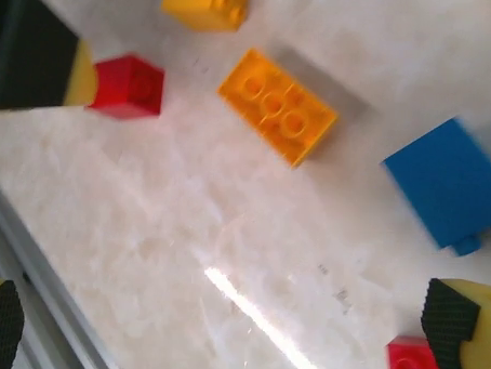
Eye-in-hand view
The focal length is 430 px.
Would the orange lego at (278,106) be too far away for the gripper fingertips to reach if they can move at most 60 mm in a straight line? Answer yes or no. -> Yes.
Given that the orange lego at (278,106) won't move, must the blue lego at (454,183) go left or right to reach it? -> Left.
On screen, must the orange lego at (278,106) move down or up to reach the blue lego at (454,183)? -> Down.
